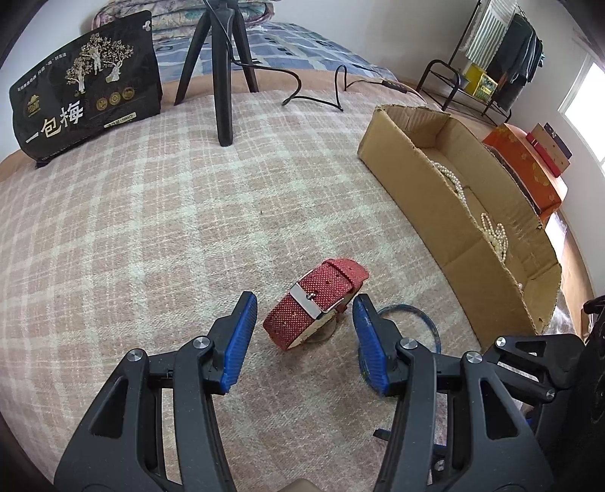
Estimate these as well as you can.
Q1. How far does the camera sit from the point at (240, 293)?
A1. From where the picture was taken, the point at (240, 293) is about 145 millimeters away.

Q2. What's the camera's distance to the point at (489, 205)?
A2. The point at (489, 205) is at a depth of 244 millimeters.

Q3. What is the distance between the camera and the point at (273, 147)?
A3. From where the picture was taken, the point at (273, 147) is about 222 millimeters away.

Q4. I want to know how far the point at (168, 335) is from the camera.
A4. The scene depth at the point at (168, 335) is 120 millimeters.

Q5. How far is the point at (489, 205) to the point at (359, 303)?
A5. The Euclidean distance from the point at (489, 205) to the point at (359, 303) measures 278 millimeters.

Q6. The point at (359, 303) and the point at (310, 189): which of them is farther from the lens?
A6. From the camera's viewpoint, the farther of the point at (359, 303) and the point at (310, 189) is the point at (310, 189).

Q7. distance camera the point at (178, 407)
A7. The scene depth at the point at (178, 407) is 45 millimeters.

